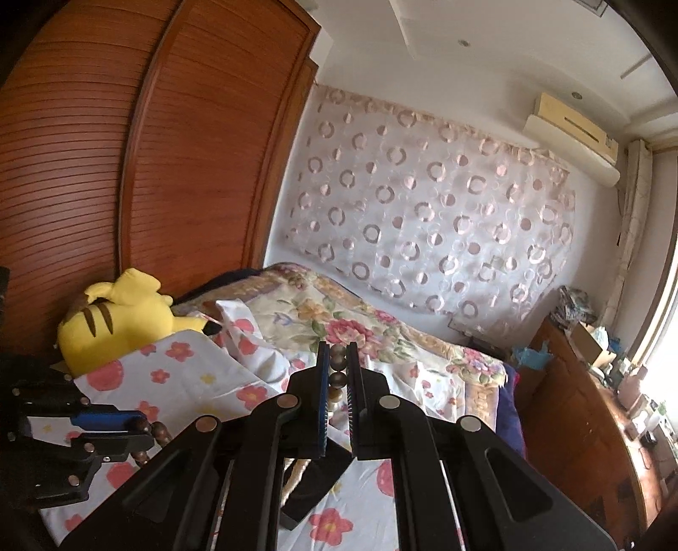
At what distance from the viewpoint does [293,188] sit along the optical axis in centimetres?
216.0

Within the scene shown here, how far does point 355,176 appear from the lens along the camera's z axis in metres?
1.933

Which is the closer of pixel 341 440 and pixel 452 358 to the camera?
pixel 341 440

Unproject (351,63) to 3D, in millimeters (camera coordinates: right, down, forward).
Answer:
(117, -1920, 1644)

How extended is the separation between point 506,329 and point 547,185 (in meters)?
1.183

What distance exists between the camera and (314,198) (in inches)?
83.19

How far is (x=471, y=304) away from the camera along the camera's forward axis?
1843 millimetres

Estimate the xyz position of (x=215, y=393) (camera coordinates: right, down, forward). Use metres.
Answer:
(-0.204, 0.178, 0.373)

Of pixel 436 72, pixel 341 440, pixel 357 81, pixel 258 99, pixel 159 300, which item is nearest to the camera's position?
pixel 341 440

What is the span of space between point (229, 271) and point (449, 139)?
1.729 metres

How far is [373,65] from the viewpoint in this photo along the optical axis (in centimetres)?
159.2

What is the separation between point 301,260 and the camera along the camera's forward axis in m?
2.324

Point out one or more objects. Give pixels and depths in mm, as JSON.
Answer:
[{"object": "box", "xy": [313, 479], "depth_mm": 260}, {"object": "wooden wardrobe", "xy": [127, 169], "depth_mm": 537}]

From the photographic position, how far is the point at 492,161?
58.92 inches

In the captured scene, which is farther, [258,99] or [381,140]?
[381,140]

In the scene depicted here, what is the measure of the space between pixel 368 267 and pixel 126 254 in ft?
5.674

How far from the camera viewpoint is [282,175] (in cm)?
210.5

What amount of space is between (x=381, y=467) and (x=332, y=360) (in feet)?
1.109
